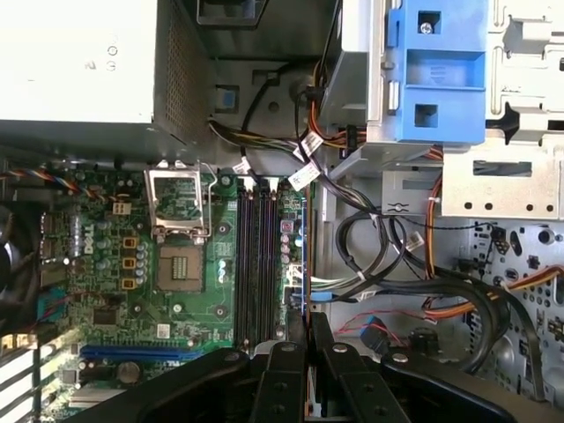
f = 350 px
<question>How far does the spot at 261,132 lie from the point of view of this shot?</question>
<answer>0.325 m</answer>
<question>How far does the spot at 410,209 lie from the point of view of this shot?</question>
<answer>0.272 m</answer>
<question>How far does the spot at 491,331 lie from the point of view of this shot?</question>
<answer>0.213 m</answer>
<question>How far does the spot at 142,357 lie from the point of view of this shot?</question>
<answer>0.310 m</answer>
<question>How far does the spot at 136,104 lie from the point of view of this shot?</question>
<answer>0.171 m</answer>
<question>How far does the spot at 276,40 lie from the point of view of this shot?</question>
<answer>0.281 m</answer>
